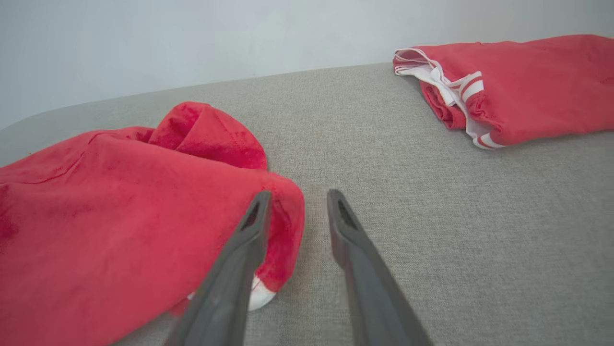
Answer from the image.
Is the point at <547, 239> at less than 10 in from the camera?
yes
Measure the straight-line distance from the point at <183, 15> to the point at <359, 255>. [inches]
25
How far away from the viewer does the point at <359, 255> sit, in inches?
3
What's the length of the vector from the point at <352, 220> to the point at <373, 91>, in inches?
9
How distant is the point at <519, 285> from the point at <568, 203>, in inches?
3
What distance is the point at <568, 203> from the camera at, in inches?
6
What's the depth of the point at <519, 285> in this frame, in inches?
5
